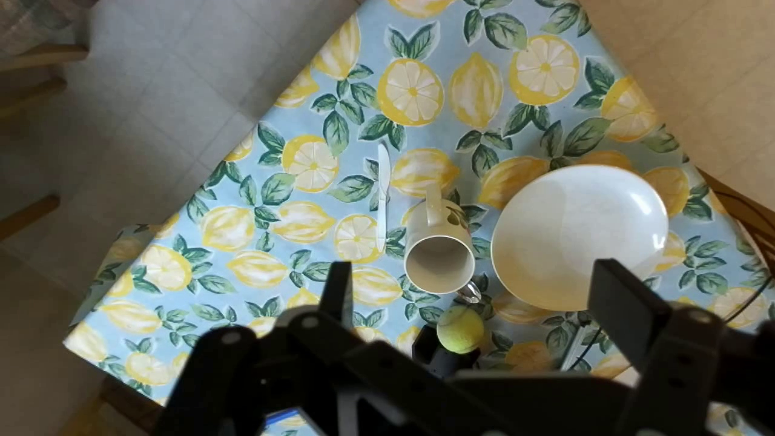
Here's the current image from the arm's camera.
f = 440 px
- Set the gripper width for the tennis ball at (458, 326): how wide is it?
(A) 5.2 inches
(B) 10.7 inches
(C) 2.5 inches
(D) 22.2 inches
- C
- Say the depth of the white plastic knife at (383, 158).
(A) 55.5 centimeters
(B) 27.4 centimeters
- A
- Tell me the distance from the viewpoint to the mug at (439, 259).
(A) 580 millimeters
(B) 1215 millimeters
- A
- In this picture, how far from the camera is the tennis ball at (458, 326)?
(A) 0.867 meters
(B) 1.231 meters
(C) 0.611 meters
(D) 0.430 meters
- C
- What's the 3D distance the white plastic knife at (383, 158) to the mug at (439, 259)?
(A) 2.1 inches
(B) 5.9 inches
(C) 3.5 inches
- B
